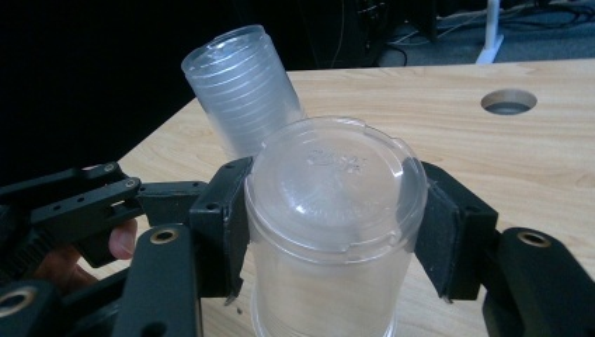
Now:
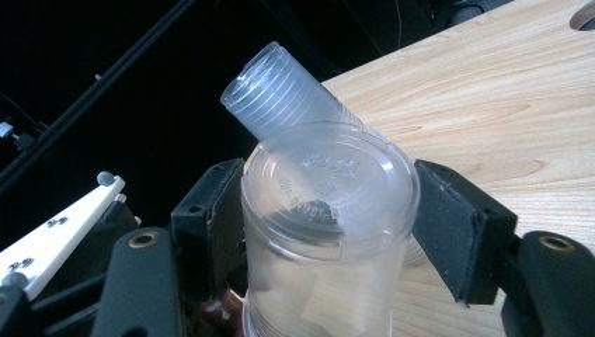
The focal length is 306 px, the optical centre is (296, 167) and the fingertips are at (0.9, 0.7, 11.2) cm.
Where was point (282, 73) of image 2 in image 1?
[263, 64]
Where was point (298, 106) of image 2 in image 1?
[269, 102]
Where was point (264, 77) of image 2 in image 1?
[243, 62]
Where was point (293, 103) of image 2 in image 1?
[266, 98]
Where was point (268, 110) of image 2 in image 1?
[238, 97]
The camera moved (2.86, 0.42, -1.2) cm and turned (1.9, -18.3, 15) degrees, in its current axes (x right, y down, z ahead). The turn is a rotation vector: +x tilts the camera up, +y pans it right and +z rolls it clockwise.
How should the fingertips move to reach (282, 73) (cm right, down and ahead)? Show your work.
Same point in image 1: (263, 64)
Lens distortion: small
Without the rotation = (263, 64) rotated by (-1.9, 18.3, -15) degrees = (336, 74)
Parallax in x = 336 - 282 = 54 px
Pixels from centre = 336 - 296 = 40 px
Depth = (focal length * move right - pixels from centre * move ahead) / parallax = (306 * 2.86 - 40 * (-1.2)) / 54 = (875.16 - (-48)) / 54 = 923.16 / 54 = 17.1 cm
Right of the camera = (x - centre x) * depth / focal length = (282 - 296) * 17.1 / 306 = -0.8 cm
Down from the camera = (y - centre y) * depth / focal length = (73 - 167) * 17.1 / 306 = -5.3 cm
From the fingertips = (right, down, depth) - fingertips = (-0.8, -5.3, 17.1) - (0.9, 0.7, 11.2) = (-1.7, -6.0, 5.9) cm
Is that point where the fingertips would close? no
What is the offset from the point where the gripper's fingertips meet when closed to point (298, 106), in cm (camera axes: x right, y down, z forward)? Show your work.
Same point in image 1: (269, 102)
Lens distortion: small
Without the rotation = (269, 102) rotated by (-1.9, 18.3, -15) degrees = (352, 108)
Parallax in x = 352 - 298 = 54 px
Pixels from centre = 352 - 296 = 56 px
Depth = (focal length * move right - pixels from centre * move ahead) / parallax = (306 * 2.86 - 56 * (-1.2)) / 54 = (875.16 - (-67.2)) / 54 = 942.36 / 54 = 17.5 cm
Right of the camera = (x - centre x) * depth / focal length = (298 - 296) * 17.5 / 306 = 0.1 cm
Down from the camera = (y - centre y) * depth / focal length = (106 - 167) * 17.5 / 306 = -3.5 cm
From the fingertips = (right, down, depth) - fingertips = (0.1, -3.5, 17.5) - (0.9, 0.7, 11.2) = (-0.8, -4.2, 6.3) cm
Is that point where the fingertips would close? no
